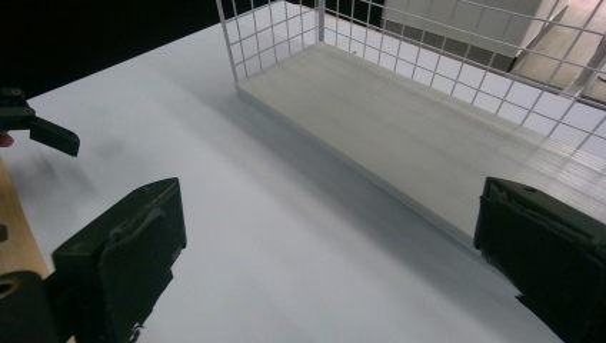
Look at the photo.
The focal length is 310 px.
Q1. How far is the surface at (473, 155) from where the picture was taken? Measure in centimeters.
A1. 28.5 cm

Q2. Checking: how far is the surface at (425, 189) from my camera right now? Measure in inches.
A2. 10.4 in

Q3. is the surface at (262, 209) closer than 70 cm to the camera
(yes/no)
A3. yes

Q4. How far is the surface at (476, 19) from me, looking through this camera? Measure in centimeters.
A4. 147.9 cm

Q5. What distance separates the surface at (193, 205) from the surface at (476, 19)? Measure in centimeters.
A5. 169.6 cm

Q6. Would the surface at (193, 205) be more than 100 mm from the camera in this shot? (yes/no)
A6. yes

